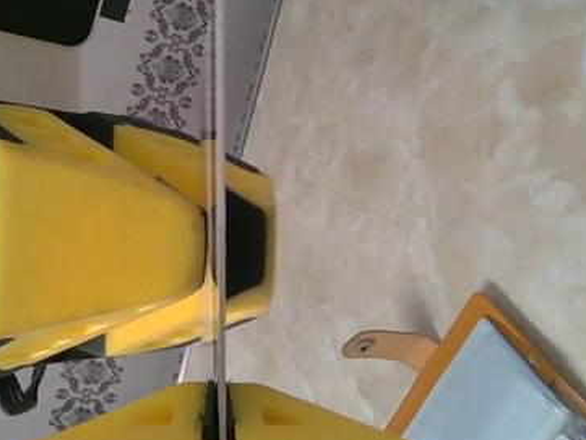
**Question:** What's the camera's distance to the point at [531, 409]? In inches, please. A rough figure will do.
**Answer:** It's roughly 11 inches from the lens.

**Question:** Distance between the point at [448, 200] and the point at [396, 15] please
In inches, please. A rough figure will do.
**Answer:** Roughly 6 inches.

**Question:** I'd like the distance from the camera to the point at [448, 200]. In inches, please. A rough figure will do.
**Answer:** Depth: 14 inches.

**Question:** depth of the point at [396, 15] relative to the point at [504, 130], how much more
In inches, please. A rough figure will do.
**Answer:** Around 4 inches, I think.

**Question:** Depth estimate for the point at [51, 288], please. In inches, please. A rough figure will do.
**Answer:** 4 inches from the camera.

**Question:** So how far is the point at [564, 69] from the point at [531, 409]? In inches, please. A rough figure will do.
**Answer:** My estimate is 6 inches.

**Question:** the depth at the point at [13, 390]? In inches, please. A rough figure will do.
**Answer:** Estimated at 7 inches.

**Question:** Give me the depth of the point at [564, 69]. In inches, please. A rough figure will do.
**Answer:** About 12 inches.

